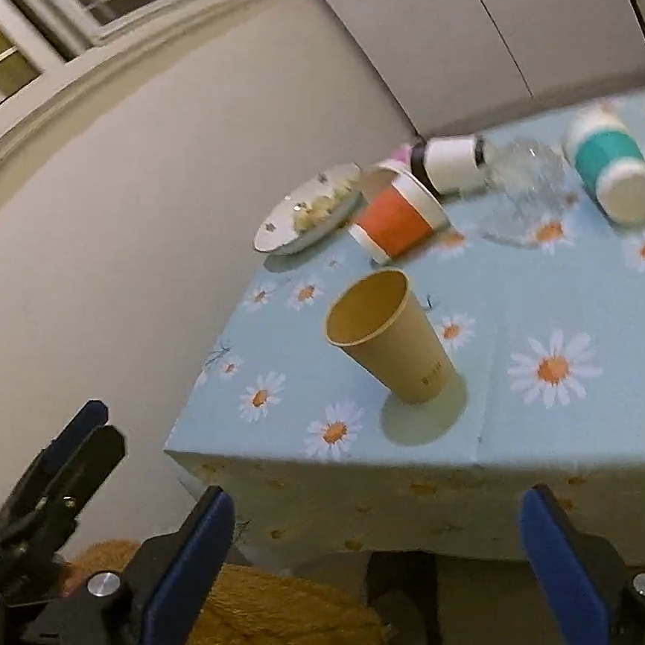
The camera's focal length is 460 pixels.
> If this photo were flipped top to bottom, would the plain brown paper cup @ (x=380, y=297) appear to the right or left of the teal-sleeved cup @ (x=608, y=159)?
left
> Which image half, right or left, should the arm drop a lid in so it shares a side with the teal-sleeved cup @ (x=608, y=159)?
right
